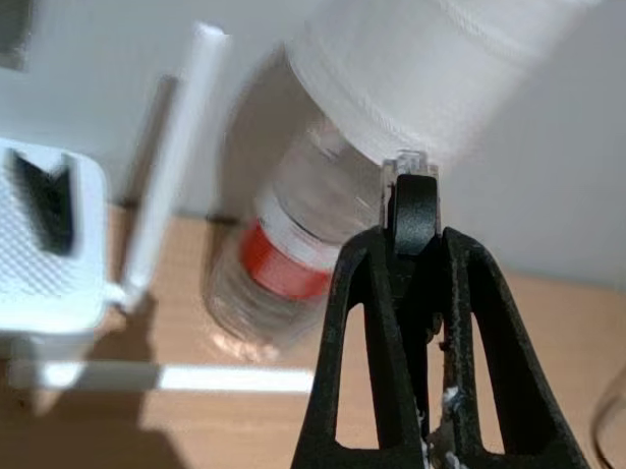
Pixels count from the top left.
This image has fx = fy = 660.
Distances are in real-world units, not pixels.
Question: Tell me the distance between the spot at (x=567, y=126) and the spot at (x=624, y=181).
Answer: About 96 mm.

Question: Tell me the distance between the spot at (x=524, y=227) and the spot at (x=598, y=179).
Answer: About 66 mm.

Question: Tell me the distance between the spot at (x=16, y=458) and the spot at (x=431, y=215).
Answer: About 298 mm.

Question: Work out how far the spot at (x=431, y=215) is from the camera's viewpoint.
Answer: I'd say 121 mm.

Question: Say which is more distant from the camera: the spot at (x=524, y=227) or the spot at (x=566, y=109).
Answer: That's the spot at (x=524, y=227).

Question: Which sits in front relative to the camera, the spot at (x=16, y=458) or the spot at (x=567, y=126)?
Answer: It looks like the spot at (x=16, y=458) is nearer.

